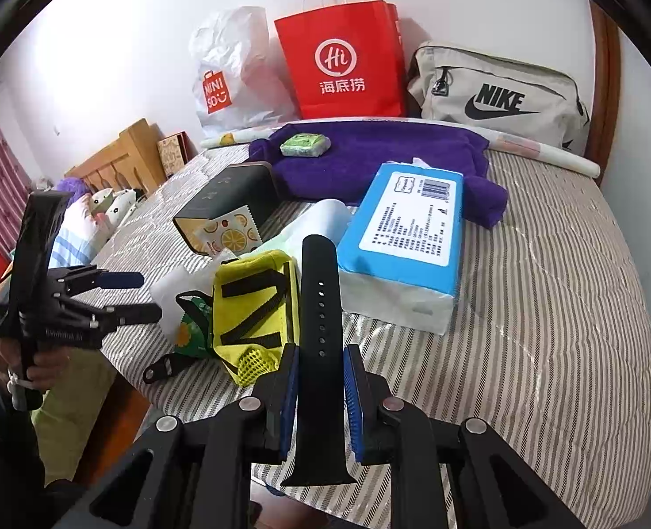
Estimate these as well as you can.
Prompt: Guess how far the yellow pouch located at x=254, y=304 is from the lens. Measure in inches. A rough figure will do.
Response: 8

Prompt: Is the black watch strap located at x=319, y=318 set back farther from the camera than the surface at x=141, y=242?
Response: No

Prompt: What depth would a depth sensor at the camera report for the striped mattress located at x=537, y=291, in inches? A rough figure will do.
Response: 8

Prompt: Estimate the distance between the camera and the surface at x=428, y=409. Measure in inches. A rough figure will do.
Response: 6

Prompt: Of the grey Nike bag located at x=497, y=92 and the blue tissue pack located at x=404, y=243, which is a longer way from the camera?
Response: grey Nike bag

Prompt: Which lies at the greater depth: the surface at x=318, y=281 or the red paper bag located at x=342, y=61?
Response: red paper bag located at x=342, y=61

